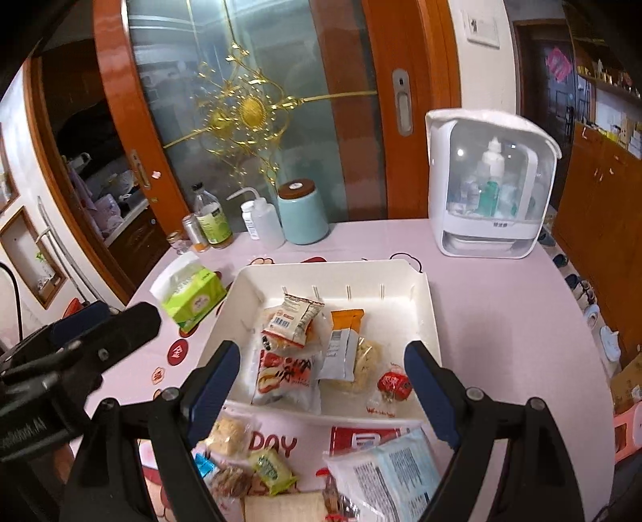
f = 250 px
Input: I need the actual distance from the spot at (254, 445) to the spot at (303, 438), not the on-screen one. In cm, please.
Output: 7.5 cm.
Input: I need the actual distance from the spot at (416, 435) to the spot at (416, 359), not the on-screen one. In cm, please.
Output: 24.6 cm.
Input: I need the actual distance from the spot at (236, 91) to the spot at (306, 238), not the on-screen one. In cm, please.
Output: 41.9 cm.
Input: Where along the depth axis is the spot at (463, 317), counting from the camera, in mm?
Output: 373 mm.
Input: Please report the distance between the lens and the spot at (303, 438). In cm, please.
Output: 28.5 cm.
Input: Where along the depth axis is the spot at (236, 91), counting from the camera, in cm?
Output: 44.2 cm.
